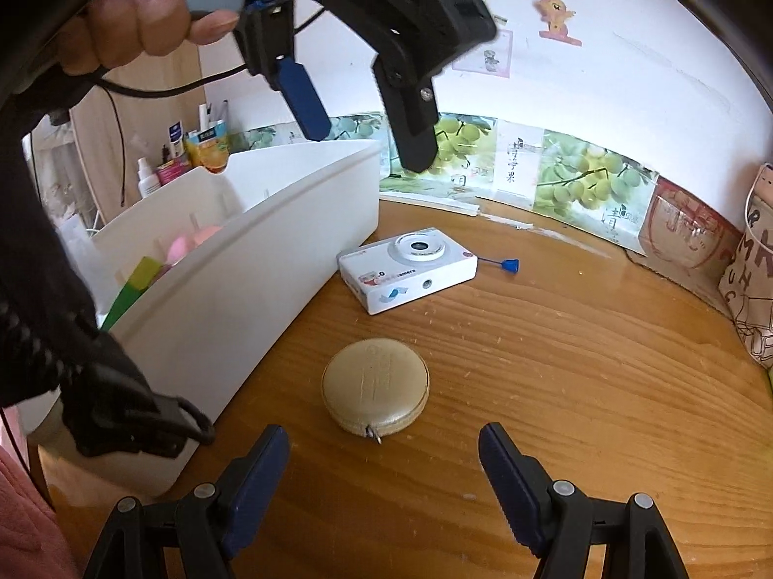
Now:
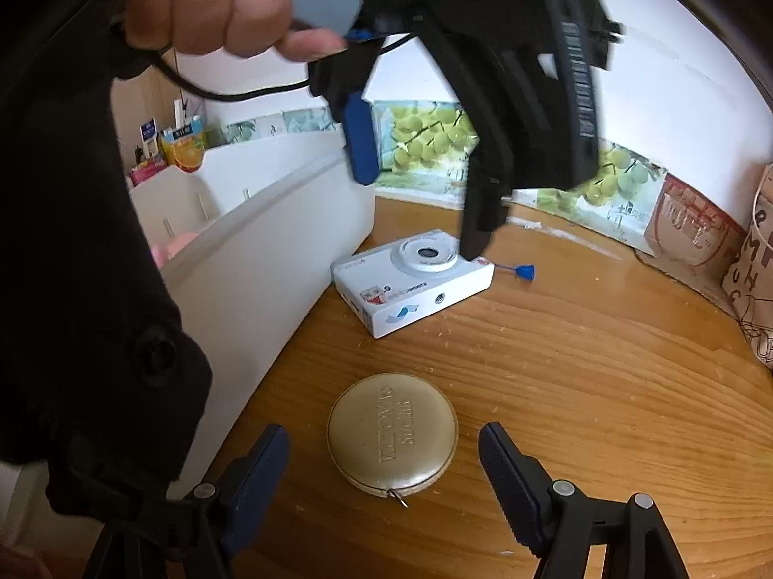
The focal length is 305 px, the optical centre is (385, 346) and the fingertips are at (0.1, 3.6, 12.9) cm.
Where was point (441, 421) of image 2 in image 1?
[415, 376]
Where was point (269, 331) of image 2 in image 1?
[281, 306]
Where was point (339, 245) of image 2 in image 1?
[345, 239]
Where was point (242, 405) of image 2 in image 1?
[254, 364]
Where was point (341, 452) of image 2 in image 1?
[331, 397]
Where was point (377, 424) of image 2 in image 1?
[361, 376]
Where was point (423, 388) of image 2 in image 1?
[403, 350]
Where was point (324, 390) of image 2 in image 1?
[324, 354]
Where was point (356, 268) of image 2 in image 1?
[357, 257]
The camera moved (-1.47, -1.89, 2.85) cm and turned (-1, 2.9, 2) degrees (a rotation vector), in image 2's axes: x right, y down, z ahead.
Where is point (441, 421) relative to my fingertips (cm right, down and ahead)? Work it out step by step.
In image 1: (415, 376)
Lens distortion: small
Without the rotation = (415, 376) rotated by (1, -2.9, -2) degrees = (400, 370)
Parallax in y = 370 − 421 = -51 px
Pixels from centre = 370 − 346 = 24 px
Depth = (focal length × move down − pixels from centre × move ahead) ÷ parallax = (305 × (-1.89) − 24 × 2.85) ÷ (-51) = (-576.45 − 68.4) ÷ (-51) = -644.85 ÷ (-51) = 12.6 cm
Right of the camera = (x − centre x) × depth ÷ focal length = (441 − 385) × 12.6 ÷ 305 = 2.3 cm
Down from the camera = (y − centre y) × depth ÷ focal length = (421 − 346) × 12.6 ÷ 305 = 3.1 cm
From the fingertips = (right, down, depth) − fingertips = (2.3, 3.1, 12.6) − (0.1, 3.6, 12.9) = (2.2, -0.5, -0.3) cm
Between the fingers? maybe
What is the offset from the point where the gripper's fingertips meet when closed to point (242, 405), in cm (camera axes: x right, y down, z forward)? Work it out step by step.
In image 1: (254, 364)
Lens distortion: too large to triangulate
Estimated depth ≈ 13.3 cm
Right of the camera ≈ -6.9 cm
Down from the camera ≈ 2.8 cm
From the fingertips = (right, down, depth) − fingertips = (-6.9, 2.8, 13.3) − (0.1, 3.6, 12.9) = (-7.0, -0.8, 0.4) cm
Between the fingers? no
